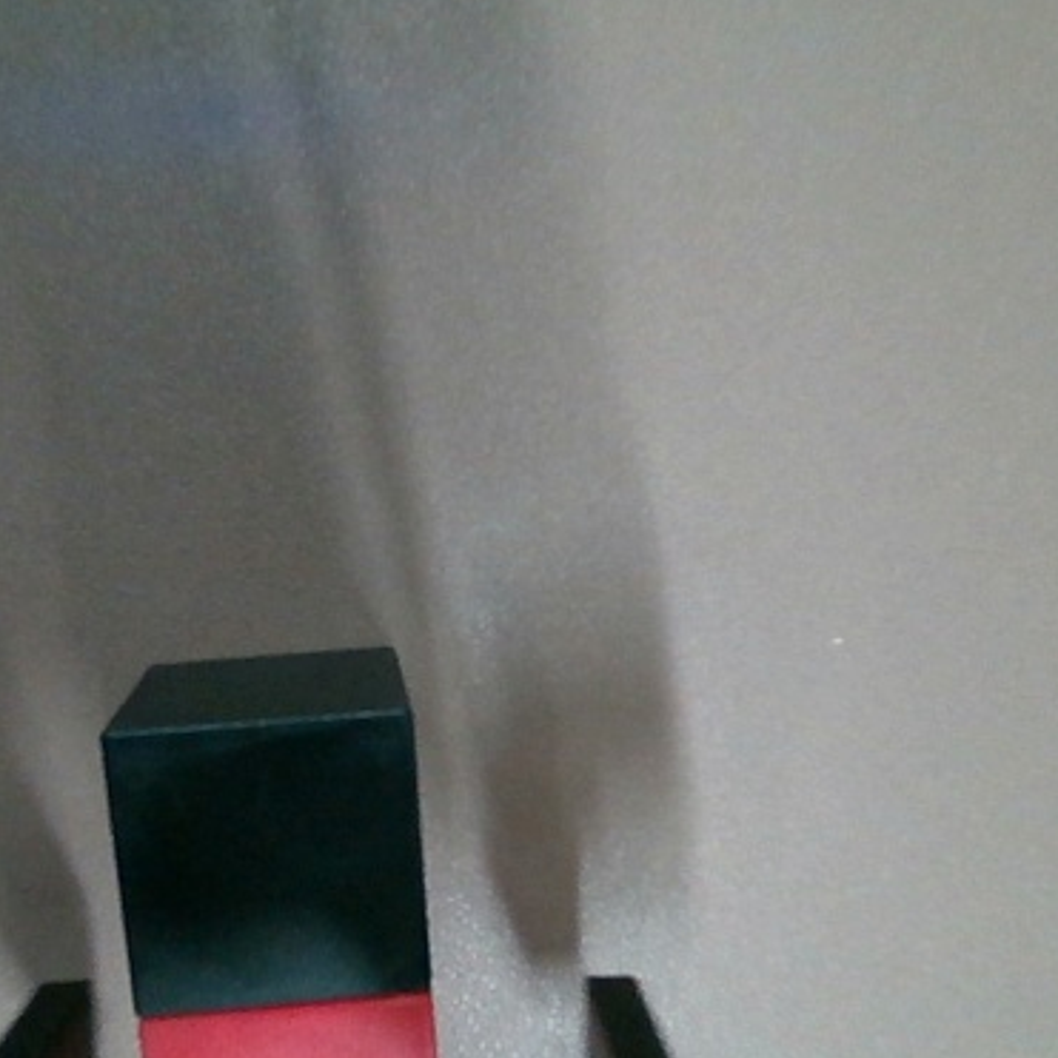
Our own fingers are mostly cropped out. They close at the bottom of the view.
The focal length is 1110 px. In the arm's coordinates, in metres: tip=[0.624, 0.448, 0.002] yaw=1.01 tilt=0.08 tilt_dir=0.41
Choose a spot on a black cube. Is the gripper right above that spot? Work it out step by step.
Black cube: at (263, 777)
Where the gripper would land: (339, 1019)
Error right in the picture ≈ -0.008 m
Error up in the picture ≈ 0.050 m
Picture right, in the arm's axes = (cos(yaw), sin(yaw)) = (cos(1.01), sin(1.01)) = (0.532, 0.847)
Picture up, in the arm's axes = (-sin(yaw), cos(yaw)) = (-0.847, 0.532)
Move = error right · picture right + error up · picture up = -0.008 · (0.532, 0.847) + 0.050 · (-0.847, 0.532) = (-0.047, 0.020) m
Target = tip + move = (0.624, 0.448) + (-0.047, 0.020) = (0.577, 0.468) m
Distance to move = √((-0.047)² + 0.020²) = 0.051 m
Lined up (within 0.02 m)? 0.051 ≥ 0.02, so no
